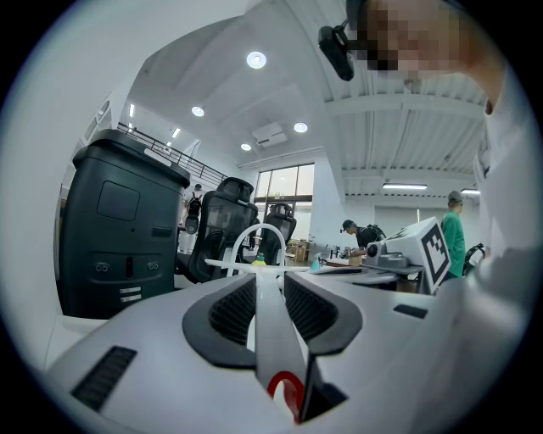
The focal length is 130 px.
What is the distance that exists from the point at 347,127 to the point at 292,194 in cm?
373.5

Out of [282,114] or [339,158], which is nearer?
[339,158]

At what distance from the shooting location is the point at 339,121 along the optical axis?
156.2cm

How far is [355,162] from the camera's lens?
2.394 m

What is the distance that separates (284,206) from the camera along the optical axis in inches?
52.89

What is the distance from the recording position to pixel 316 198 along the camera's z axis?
4597 millimetres

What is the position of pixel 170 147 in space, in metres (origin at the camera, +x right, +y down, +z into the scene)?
(-3.612, -2.403, 3.623)

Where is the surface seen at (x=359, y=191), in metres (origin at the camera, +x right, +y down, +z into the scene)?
(2.997, -0.745, 3.759)

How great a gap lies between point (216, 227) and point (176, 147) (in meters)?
5.290

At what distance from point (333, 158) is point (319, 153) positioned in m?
2.655

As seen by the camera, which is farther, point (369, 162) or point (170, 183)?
point (369, 162)

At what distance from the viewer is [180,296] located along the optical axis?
62 mm

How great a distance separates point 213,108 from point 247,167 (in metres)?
3.179

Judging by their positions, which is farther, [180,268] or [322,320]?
[180,268]

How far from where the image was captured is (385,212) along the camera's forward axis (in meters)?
3.483

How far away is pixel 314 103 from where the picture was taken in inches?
47.83

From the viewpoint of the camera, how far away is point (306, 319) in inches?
3.04
